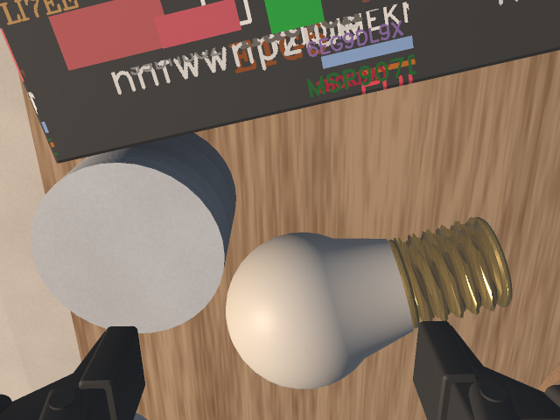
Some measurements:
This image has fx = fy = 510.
Work out which of pixel (332, 406) and the bulb at pixel (355, 297) is closer to the camera. Answer: the bulb at pixel (355, 297)
Is pixel (459, 136) farther from the camera than the cylinder at pixel (137, 234), or is it the other way around? Answer: pixel (459, 136)
How much greater is the camera distance to pixel (542, 164) than to pixel (55, 289) (inches)? A rough figure will do. Say it as you would aloud. Answer: one inch
